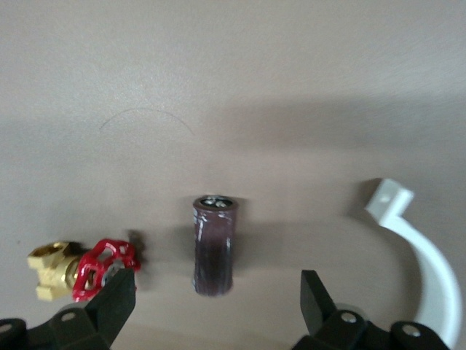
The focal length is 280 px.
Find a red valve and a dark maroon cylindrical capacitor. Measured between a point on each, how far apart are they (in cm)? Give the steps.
Red valve: pixel (81, 265), depth ≈ 16.8 cm
Dark maroon cylindrical capacitor: pixel (215, 244), depth ≈ 18.1 cm
Gap across the image ≈ 8.1 cm
Depth gap = 18.1 - 16.8 = 1.3 cm
Distance = √(gap across the image² + depth gap²) = √(8.1² + 1.3²) = 8.2 cm
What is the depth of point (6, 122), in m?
0.194
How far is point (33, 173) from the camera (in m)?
0.202
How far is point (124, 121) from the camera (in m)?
0.189
